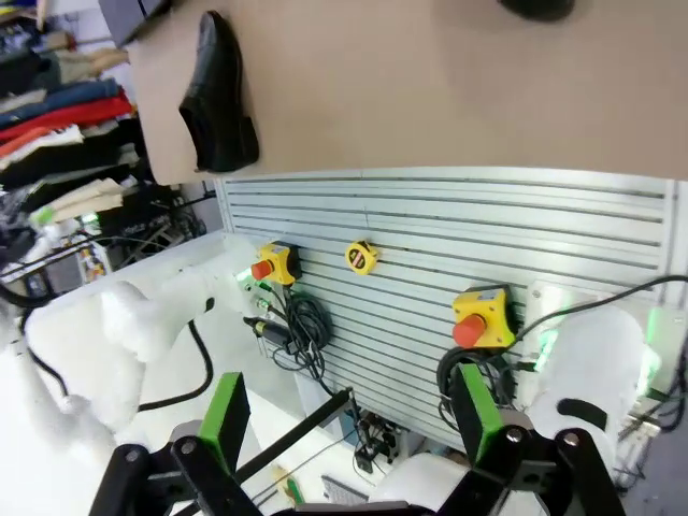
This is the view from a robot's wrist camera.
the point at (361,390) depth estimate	0.910 metres
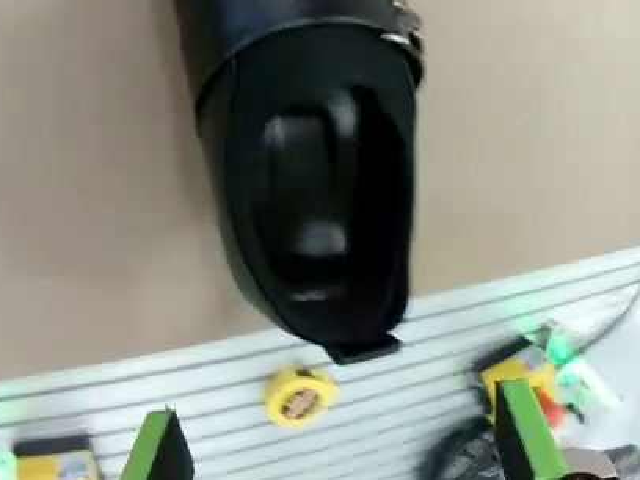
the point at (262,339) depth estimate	0.493 metres
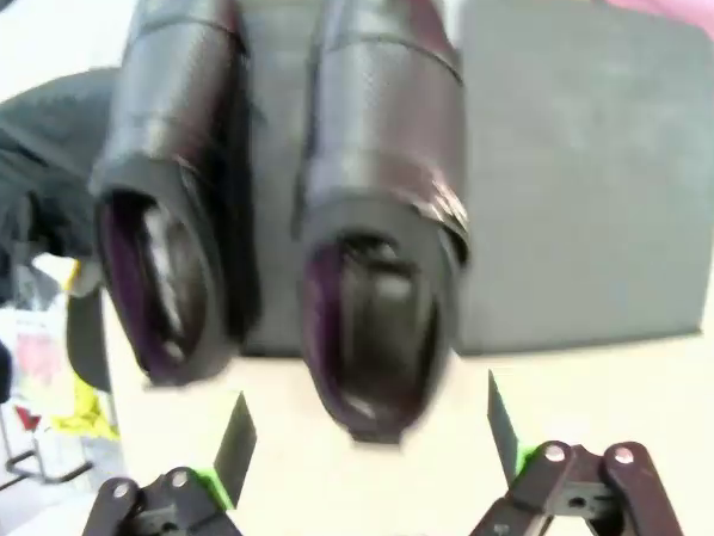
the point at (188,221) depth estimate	0.182 metres
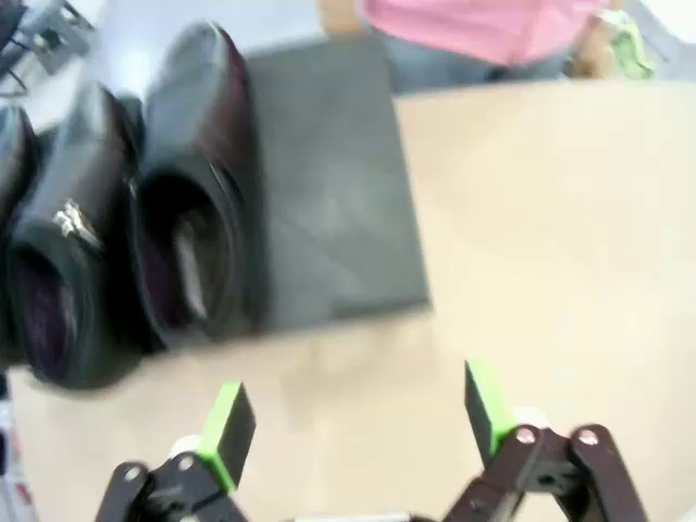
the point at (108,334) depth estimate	0.231 metres
